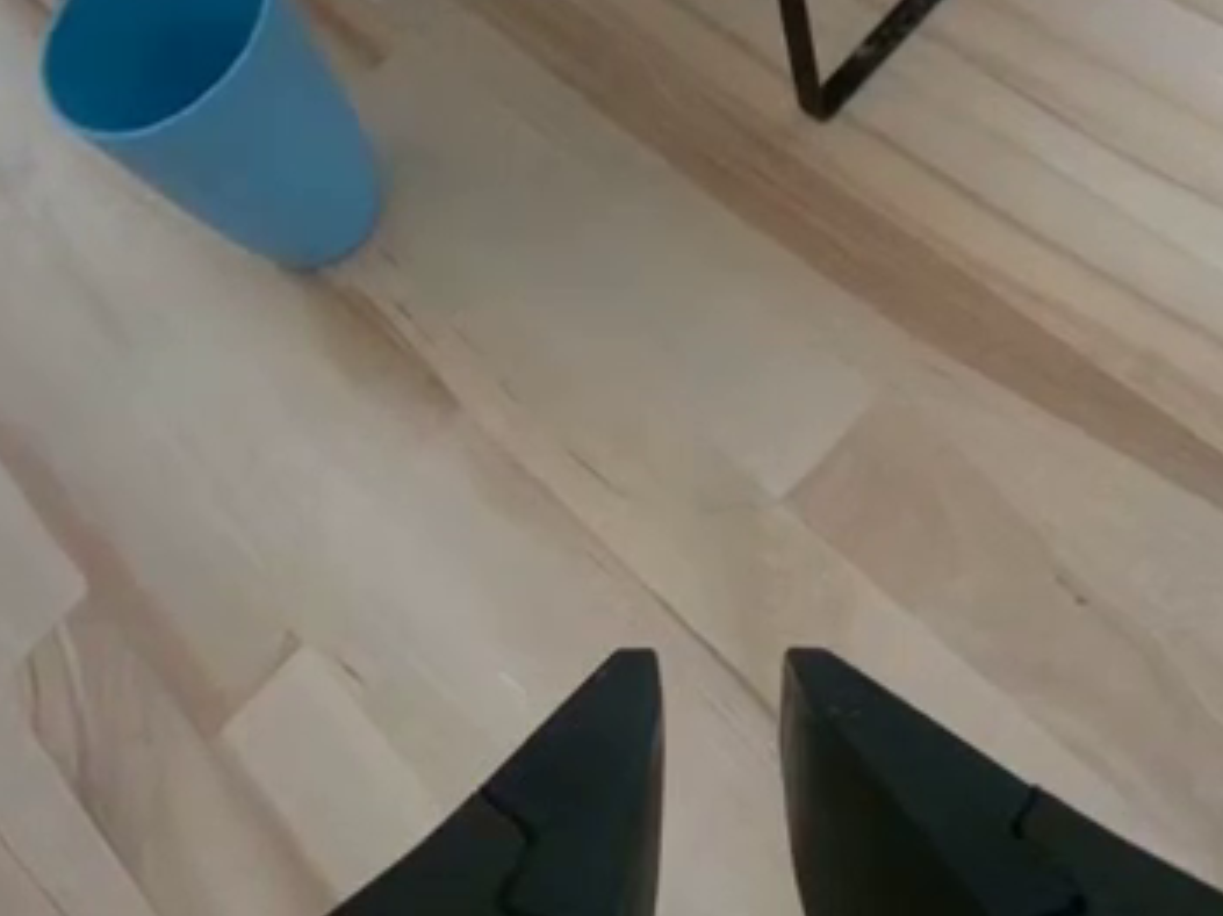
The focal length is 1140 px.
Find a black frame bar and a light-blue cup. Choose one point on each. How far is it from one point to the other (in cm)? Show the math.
Black frame bar: at (827, 92), depth ≈ 39.2 cm
Light-blue cup: at (137, 74), depth ≈ 38.7 cm
Difference in the image plane ≈ 23.7 cm
Depth difference = 39.2 - 38.7 = 0.5 cm
Straight-line distance = √(difference in the image plane² + depth difference²) = √(23.7² + 0.5²) = 23.7 cm
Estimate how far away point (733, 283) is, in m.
0.380
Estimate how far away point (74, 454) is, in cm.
42.7
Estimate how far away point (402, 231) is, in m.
0.421
